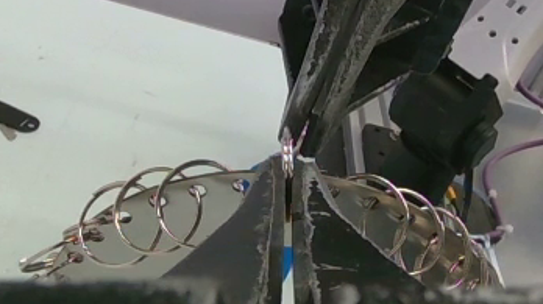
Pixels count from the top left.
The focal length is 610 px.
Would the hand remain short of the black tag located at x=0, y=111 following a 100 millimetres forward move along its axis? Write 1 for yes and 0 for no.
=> 1
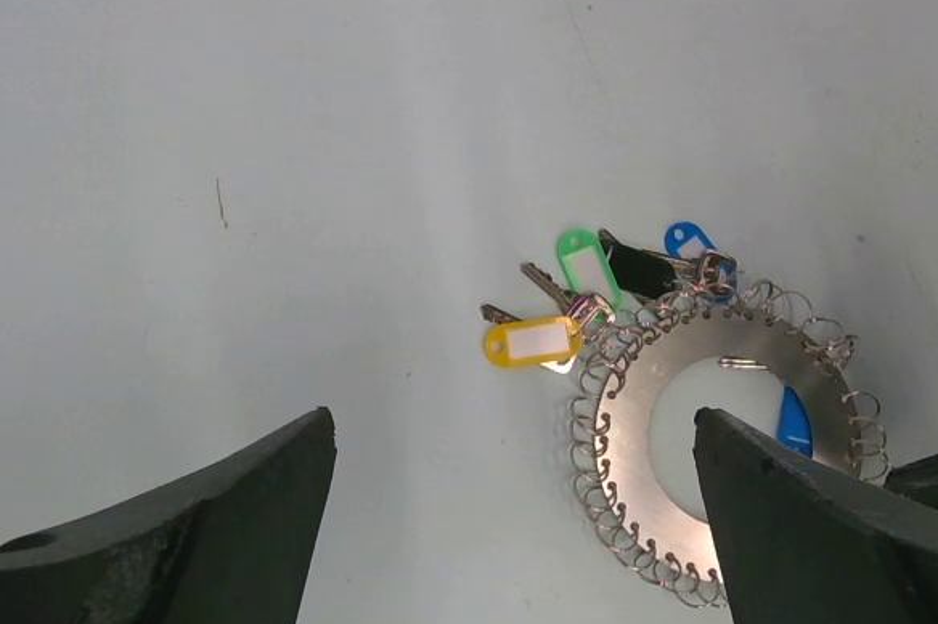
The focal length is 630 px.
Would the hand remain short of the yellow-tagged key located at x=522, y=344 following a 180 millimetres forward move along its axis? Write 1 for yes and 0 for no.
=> 0
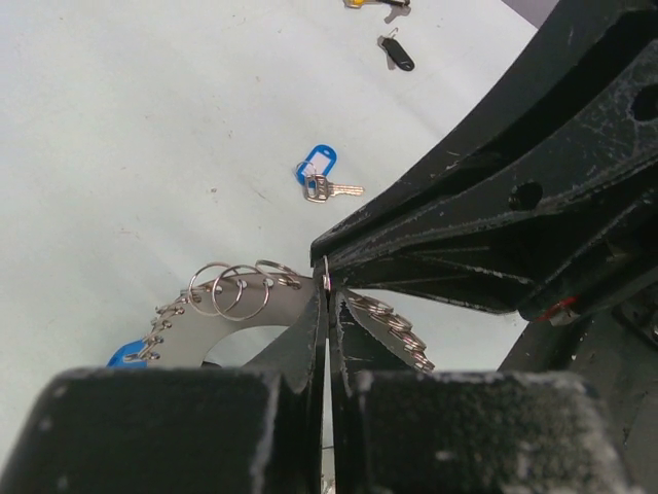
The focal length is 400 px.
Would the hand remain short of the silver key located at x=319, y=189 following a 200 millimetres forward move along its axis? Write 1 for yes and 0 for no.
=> 0
